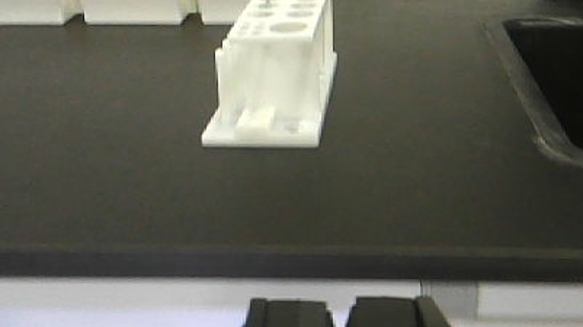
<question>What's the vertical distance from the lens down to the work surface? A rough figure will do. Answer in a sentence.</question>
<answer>The camera is 0.25 metres above the work surface.</answer>
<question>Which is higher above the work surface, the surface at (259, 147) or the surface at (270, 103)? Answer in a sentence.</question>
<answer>Of the surface at (259, 147) and the surface at (270, 103), the surface at (270, 103) is higher.</answer>
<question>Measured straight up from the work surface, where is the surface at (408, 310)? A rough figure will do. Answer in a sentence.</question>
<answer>The surface at (408, 310) is 0.18 metres above the work surface.</answer>
